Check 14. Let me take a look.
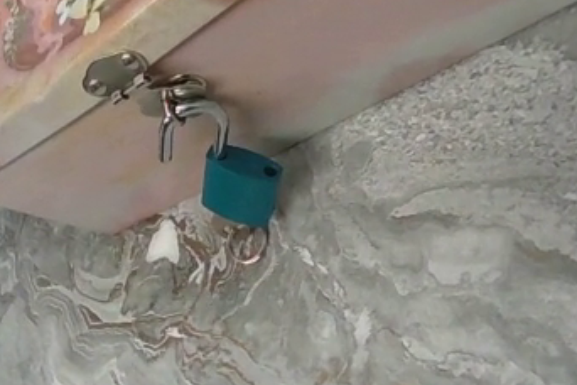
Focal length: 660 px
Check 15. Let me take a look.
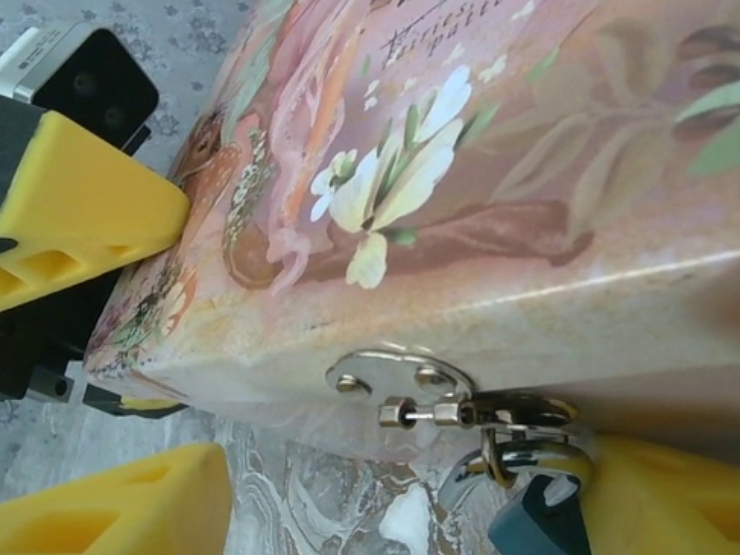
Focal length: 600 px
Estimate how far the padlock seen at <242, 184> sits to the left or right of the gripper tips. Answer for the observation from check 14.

left: 11 millimetres

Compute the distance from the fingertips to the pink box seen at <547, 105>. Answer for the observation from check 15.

around 62 millimetres

